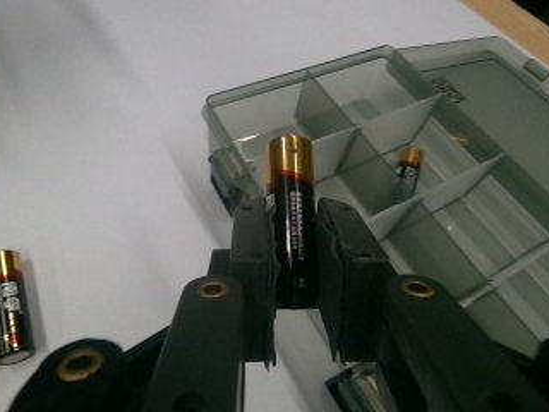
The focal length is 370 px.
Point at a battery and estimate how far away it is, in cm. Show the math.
Pixel: (11, 335)
Endpoints: (3, 250), (15, 361)
Size in pixels = √((15 − 3)² + (361 − 250)²) = 112 px
Real size ≈ 5.0 cm
Depth = focal length × real size ÷ size in pixels = 370 × 5.0 ÷ 112 = 16.5 cm
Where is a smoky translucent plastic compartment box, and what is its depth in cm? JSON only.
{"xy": [506, 227], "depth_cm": 21.4}
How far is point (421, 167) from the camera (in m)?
0.227
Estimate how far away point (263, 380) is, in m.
0.167
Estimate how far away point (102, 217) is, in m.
0.199
